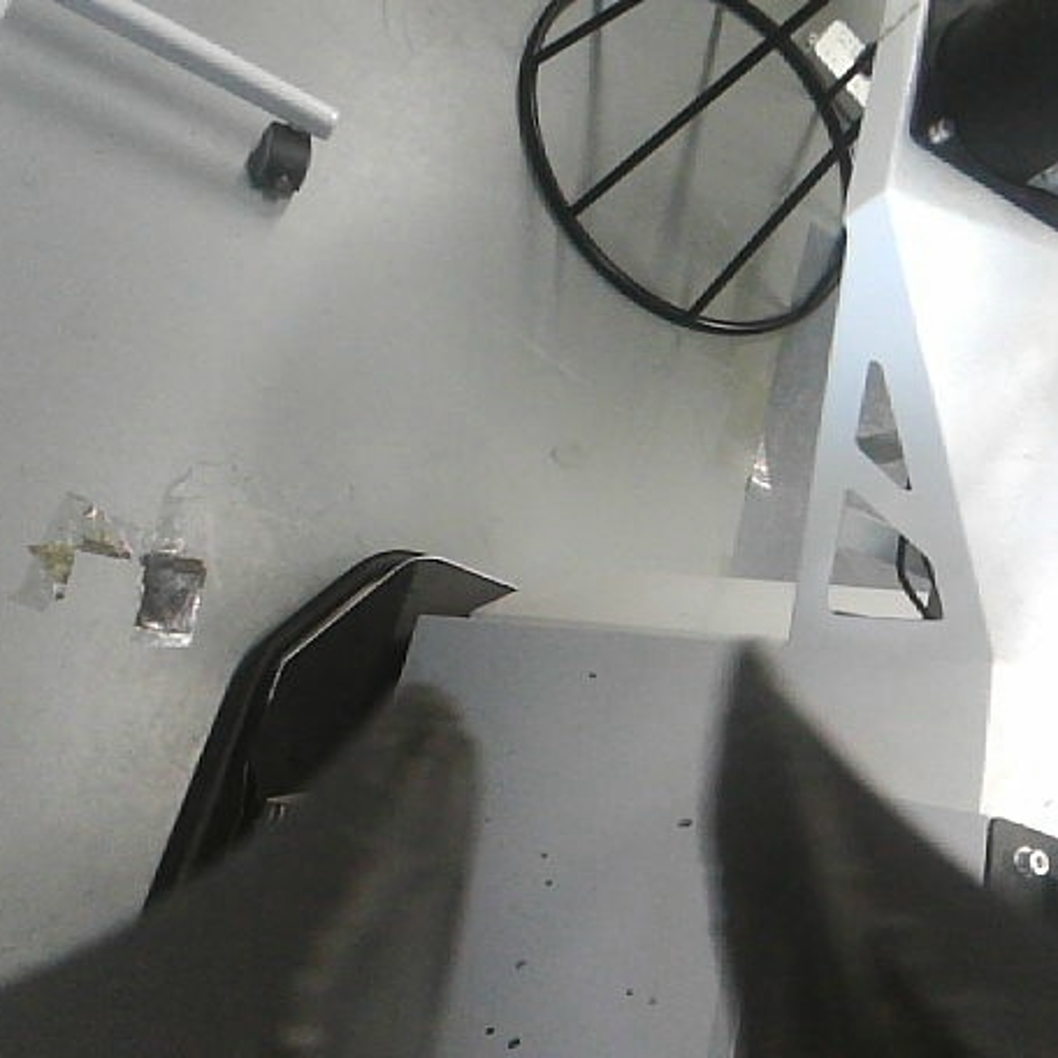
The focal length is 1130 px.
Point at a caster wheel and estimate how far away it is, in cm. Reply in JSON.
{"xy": [274, 158], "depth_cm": 108.0}
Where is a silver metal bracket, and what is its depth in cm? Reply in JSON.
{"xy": [991, 465], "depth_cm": 46.6}
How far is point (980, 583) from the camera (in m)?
0.482
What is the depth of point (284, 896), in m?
0.076
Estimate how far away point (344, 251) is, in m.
1.154
